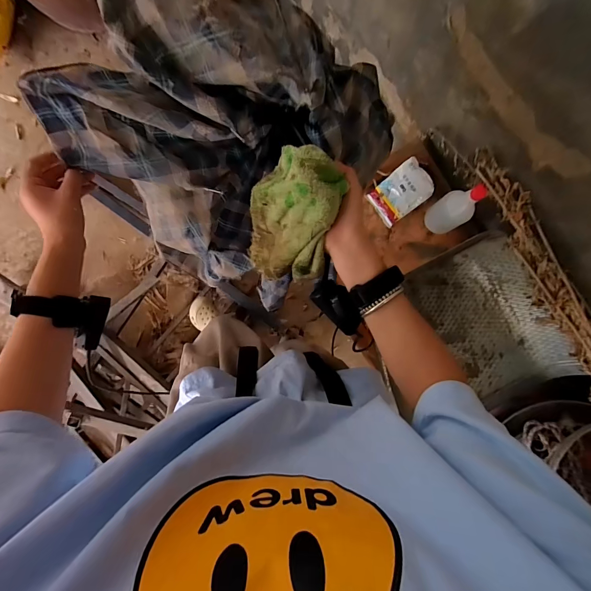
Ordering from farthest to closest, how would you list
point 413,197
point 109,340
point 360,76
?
point 109,340 > point 413,197 > point 360,76

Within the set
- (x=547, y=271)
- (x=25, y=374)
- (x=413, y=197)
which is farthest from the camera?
(x=413, y=197)

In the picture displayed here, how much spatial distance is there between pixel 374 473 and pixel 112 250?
1377mm

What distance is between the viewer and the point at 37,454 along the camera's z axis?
28.3 centimetres

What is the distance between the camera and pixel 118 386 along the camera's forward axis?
4.053 feet

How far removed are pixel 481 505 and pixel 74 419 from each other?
1.221m

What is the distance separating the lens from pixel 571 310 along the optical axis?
2.451 ft

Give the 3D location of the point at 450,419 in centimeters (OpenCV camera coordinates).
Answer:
(15.1, 12.1, 32.4)

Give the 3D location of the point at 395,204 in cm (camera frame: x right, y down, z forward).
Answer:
(28.3, -25.7, 93.9)

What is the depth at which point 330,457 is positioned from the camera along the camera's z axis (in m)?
0.328

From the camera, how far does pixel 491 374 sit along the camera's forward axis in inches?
38.26

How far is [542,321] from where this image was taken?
851 mm

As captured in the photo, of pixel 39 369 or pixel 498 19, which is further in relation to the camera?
pixel 498 19

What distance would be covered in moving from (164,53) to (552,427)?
1.113 metres

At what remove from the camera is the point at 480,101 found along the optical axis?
789mm

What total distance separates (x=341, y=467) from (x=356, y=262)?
213 millimetres

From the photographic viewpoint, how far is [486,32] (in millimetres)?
687

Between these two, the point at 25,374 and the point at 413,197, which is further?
the point at 413,197

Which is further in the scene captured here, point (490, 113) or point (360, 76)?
point (490, 113)

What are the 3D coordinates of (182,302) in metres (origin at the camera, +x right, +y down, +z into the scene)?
(-0.458, 0.030, 1.355)

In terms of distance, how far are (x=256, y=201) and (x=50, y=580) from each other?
36.2cm

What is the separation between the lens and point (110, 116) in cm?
39.9

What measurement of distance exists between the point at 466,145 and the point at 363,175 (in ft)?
1.867
